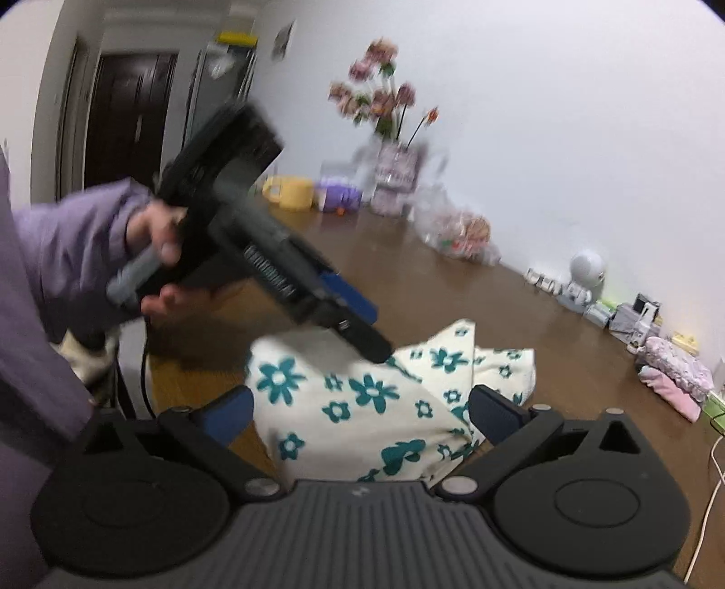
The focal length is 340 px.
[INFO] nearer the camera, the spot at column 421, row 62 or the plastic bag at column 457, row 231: the plastic bag at column 457, row 231
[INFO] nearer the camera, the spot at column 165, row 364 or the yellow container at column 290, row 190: the spot at column 165, row 364
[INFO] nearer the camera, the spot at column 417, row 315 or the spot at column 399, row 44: the spot at column 417, row 315
